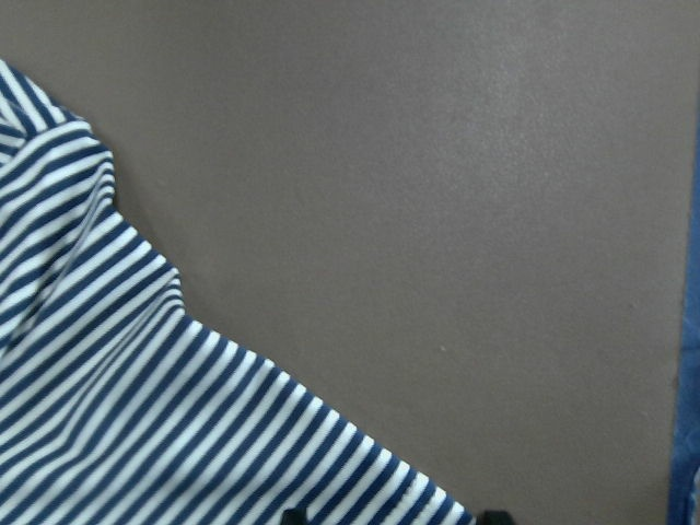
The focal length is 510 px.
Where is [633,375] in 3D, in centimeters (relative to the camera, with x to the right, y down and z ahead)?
(8.6, 3.5, 15.4)

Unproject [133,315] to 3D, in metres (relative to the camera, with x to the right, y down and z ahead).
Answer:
(-0.068, 0.017, 0.158)

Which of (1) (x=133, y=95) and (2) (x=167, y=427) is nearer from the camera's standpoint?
(2) (x=167, y=427)

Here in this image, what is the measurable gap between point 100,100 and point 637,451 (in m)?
0.21

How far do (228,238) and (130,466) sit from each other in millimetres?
74

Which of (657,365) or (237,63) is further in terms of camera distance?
(237,63)

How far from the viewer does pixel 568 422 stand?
15.3 cm

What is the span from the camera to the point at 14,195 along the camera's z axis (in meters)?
0.16

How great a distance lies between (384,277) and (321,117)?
58 millimetres

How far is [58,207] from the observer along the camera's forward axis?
0.16 meters

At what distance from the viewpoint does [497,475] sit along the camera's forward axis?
151 mm

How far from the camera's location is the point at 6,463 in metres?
0.15

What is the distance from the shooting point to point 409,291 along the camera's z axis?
0.16 m

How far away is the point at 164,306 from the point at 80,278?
0.03 m

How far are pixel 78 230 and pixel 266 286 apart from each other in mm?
62

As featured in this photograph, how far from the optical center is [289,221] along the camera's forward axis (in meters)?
0.17

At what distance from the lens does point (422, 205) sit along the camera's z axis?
0.16 meters

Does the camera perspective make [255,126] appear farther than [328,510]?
Yes

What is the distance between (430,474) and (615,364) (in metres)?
0.07

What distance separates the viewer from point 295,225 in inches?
6.49

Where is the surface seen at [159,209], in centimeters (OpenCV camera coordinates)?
(-6.4, -1.7, 16.8)
